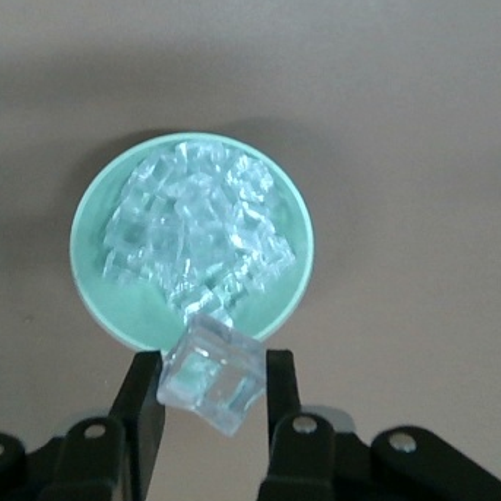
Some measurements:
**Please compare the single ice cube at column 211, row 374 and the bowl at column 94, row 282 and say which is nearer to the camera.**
The single ice cube

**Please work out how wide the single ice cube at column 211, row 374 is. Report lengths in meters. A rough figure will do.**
Roughly 0.03 m

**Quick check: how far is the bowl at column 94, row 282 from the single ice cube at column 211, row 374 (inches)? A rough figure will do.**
Roughly 7 in

